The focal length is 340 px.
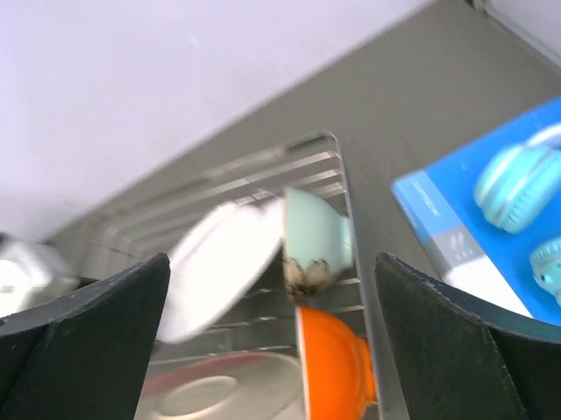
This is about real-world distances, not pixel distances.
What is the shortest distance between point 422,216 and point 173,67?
44.5cm

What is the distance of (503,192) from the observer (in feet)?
0.982

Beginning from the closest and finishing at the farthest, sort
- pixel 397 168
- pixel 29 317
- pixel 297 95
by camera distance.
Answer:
pixel 29 317 → pixel 397 168 → pixel 297 95

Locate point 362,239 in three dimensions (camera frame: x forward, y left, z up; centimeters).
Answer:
(42.5, -10.1, -3.3)

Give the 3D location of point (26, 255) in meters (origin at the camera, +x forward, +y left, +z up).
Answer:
(0.205, 0.153, -0.025)

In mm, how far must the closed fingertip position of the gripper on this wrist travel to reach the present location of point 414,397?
73

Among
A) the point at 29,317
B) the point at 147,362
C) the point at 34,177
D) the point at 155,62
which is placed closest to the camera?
the point at 29,317

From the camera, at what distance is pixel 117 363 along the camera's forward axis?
0.101 metres

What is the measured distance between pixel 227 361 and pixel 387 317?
0.255 m

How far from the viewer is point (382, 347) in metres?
0.358

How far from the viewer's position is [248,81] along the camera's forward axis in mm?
607

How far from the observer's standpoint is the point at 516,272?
324mm

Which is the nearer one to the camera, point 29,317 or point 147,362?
point 29,317

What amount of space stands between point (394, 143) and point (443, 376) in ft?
1.369

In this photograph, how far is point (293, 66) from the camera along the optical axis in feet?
1.980

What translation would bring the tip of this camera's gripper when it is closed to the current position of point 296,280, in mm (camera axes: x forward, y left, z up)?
(156, -18, -40)

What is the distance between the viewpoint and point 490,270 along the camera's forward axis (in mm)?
333

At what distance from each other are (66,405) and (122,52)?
1.848 feet

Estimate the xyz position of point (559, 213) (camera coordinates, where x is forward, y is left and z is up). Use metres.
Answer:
(0.331, -0.272, 0.000)

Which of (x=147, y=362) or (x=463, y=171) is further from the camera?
(x=463, y=171)

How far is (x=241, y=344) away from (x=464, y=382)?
38.9 cm

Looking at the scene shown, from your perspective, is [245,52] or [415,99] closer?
[415,99]

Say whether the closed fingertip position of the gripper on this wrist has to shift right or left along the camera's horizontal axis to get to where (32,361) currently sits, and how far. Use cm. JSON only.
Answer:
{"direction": "left", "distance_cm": 4.4}

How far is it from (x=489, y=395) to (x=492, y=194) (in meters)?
0.288

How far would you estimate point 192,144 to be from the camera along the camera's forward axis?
0.684m

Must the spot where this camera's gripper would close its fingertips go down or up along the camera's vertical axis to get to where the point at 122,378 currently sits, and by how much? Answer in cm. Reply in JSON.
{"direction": "down", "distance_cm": 3.1}

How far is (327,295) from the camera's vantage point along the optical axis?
412 millimetres
